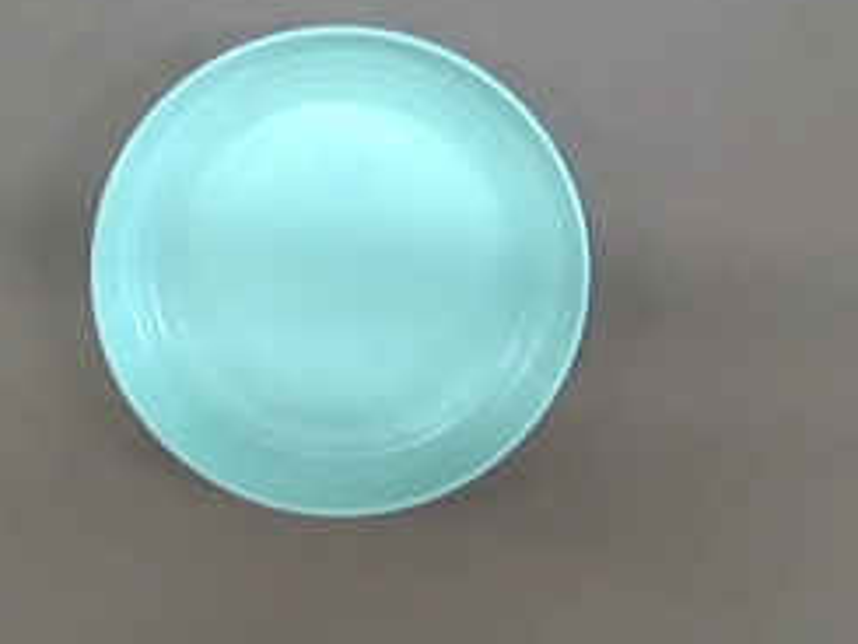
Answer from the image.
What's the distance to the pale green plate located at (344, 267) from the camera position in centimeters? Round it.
56

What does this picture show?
An empty, round, pale turquoise plate sits on a plain grey-brown surface, seen from above.

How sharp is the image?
Slightly soft and blurry.

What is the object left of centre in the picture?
It is a round plate.

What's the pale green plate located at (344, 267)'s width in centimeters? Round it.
20

